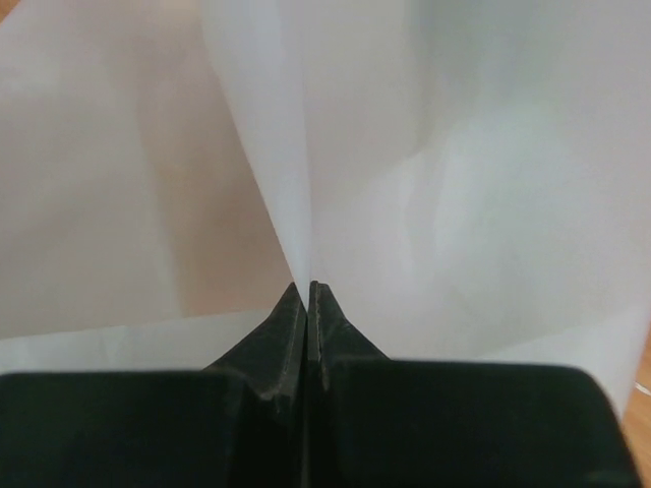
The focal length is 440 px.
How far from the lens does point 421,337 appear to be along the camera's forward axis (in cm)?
20.5

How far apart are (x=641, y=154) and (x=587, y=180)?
0.094ft

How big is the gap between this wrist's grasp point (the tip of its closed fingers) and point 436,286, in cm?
8.9

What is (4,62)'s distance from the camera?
0.761 ft

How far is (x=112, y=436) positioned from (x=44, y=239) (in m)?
0.23

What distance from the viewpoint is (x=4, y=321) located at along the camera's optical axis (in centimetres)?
21.1

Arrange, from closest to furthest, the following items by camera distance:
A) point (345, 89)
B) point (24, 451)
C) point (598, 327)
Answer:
point (24, 451)
point (598, 327)
point (345, 89)

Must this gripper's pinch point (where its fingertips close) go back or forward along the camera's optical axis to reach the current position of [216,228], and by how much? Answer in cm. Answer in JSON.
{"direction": "forward", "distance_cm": 7.4}

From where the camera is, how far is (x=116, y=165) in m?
0.23

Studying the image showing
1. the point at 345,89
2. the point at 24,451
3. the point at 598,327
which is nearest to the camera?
the point at 24,451

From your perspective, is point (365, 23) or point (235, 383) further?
point (365, 23)

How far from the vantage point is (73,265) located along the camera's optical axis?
0.22 metres

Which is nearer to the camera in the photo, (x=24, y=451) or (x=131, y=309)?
(x=24, y=451)

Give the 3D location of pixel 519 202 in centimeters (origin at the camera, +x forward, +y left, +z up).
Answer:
(21.3, -9.3, 2.0)

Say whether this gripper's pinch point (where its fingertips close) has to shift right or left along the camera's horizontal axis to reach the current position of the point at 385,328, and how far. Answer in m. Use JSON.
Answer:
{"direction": "right", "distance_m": 0.040}

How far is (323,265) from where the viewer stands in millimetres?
213

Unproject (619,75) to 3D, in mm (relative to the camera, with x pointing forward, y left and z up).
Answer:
(218, -144, 83)

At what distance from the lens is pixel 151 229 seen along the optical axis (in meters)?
0.22

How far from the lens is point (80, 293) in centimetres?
21.6

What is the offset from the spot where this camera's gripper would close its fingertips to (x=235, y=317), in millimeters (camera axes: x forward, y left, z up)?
(66, 33, -19)

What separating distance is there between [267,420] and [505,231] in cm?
19.3

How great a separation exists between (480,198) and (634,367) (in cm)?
10.4

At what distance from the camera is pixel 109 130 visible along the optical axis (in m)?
0.23

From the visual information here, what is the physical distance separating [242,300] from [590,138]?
18.7 centimetres

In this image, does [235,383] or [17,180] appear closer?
[235,383]

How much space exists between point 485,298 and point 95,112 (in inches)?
8.84

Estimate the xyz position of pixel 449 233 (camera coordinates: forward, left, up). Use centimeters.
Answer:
(21.4, -6.0, 0.5)
